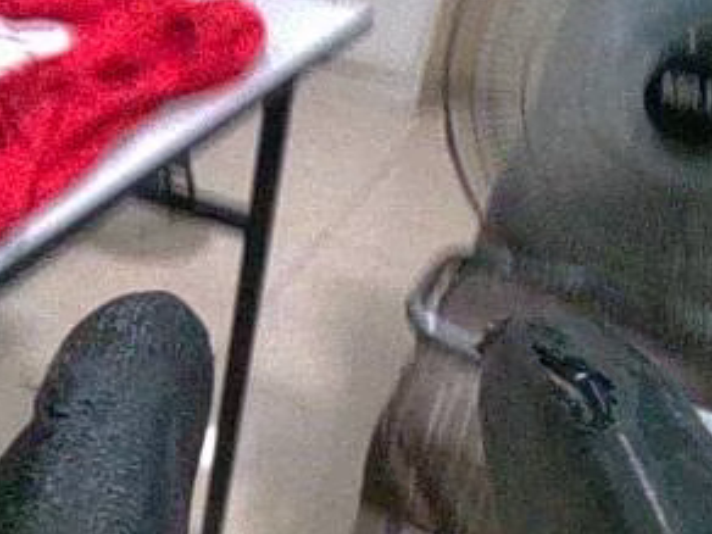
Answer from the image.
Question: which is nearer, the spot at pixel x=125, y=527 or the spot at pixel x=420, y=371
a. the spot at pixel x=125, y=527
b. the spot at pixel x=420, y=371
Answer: a

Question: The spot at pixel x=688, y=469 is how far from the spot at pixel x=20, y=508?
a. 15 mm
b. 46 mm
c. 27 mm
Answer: b

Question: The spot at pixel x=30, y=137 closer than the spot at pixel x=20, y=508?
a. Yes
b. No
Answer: b

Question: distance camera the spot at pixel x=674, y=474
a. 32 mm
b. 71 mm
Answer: b

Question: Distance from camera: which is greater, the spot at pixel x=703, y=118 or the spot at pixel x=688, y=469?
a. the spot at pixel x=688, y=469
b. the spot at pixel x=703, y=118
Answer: b

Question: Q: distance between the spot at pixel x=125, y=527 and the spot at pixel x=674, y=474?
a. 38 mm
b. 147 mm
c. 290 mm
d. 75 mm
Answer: a

